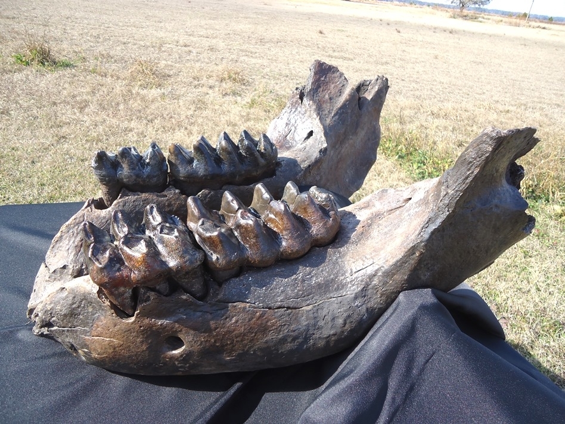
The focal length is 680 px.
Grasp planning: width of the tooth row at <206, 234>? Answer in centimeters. It measures about 10.9 cm.
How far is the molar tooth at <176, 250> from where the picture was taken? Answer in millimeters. Depth: 719 mm.
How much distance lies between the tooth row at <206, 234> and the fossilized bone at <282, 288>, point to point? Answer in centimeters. Approximately 10.6 cm.
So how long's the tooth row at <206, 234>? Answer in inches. It's 11.1 in long.
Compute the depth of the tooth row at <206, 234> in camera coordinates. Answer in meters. 0.734 m from the camera.
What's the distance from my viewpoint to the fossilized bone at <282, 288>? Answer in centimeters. Roughly 76.1 cm from the viewpoint.
